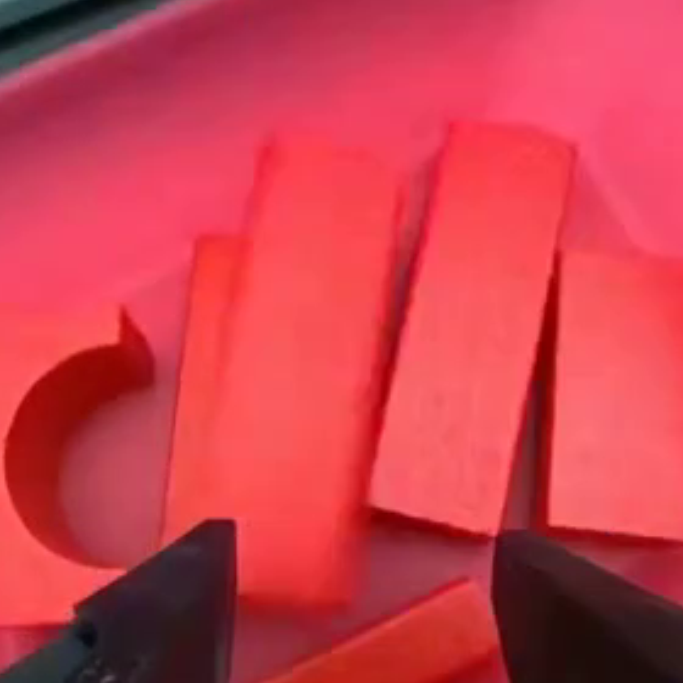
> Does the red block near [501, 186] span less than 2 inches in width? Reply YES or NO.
YES
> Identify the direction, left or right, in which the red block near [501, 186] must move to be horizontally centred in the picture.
Left
